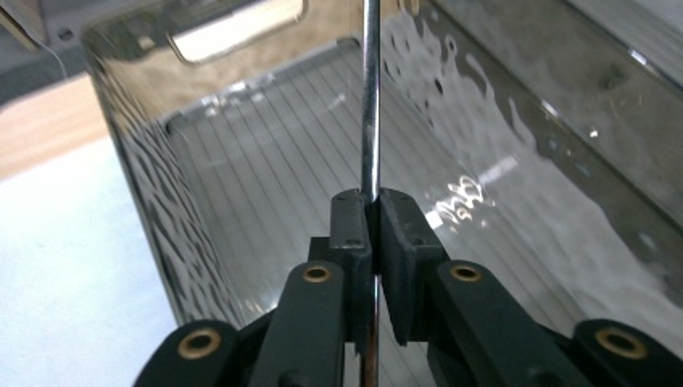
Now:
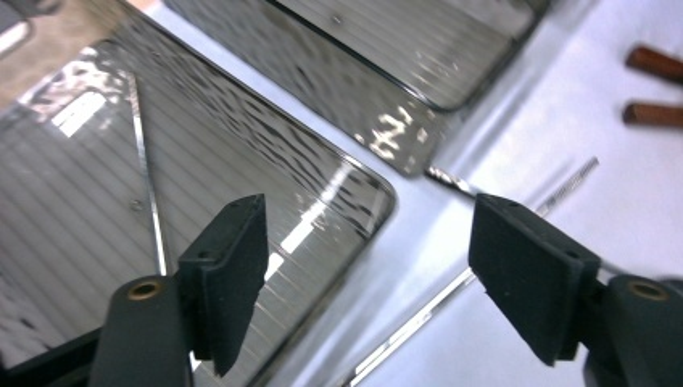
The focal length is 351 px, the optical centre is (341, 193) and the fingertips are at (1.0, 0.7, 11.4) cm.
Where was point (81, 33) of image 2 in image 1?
[339, 22]
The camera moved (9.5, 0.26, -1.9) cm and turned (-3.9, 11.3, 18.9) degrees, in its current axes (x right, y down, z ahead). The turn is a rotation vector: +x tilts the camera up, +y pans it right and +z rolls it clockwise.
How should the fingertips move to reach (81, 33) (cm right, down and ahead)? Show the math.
In image 1: (339, 22)
Lens distortion: small
Without the rotation = (339, 22) rotated by (3.9, -11.3, -18.9) degrees = (204, 7)
Parallax in x = 204 - 81 = 123 px
Pixels from centre = 204 - 341 = -137 px
Depth = (focal length · move right - pixels from centre · move ahead) / parallax = (351 · 9.5 - (-137) · (-1.9)) / 123 = (3334.5 - 260.3) / 123 = 3074.2 / 123 = 25.0 cm
Right of the camera ≈ -18.8 cm
Down from the camera ≈ -11.6 cm
From the fingertips = (right, down, depth) - fingertips = (-18.8, -11.6, 25.0) - (1.0, 0.7, 11.4) = (-19.8, -12.3, 13.6) cm
Between the fingers? no
